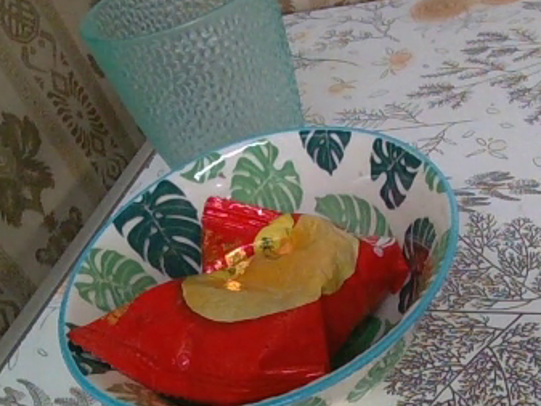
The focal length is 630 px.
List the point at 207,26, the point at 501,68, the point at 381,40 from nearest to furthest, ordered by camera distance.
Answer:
the point at 207,26, the point at 501,68, the point at 381,40

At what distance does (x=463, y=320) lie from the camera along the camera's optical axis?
0.21m

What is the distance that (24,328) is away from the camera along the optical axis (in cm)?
31.9

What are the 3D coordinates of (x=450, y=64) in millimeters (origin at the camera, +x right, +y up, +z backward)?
(101, 77, -349)

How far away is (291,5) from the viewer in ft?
1.60

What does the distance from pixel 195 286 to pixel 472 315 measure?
96 mm

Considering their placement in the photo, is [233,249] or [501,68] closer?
[233,249]

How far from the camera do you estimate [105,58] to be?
0.800ft

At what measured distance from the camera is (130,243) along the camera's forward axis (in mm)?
225

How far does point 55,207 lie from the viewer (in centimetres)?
42.2

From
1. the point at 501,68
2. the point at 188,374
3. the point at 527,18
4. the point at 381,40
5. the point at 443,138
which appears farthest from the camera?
the point at 381,40

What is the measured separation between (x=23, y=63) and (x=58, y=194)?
81mm

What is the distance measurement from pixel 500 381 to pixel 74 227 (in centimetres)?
32.1

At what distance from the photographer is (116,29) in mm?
278

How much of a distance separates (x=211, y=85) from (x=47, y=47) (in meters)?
0.23

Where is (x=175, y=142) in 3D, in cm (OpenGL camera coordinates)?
(-3.6, 2.3, -25.8)

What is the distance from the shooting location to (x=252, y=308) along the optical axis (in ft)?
0.57

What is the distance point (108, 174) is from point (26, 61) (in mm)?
92

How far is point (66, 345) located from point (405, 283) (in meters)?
0.10

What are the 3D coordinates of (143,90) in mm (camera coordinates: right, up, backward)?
(-46, 41, -244)

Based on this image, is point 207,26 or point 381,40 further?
point 381,40

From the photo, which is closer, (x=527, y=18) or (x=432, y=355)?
(x=432, y=355)

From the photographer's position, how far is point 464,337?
20.4 cm
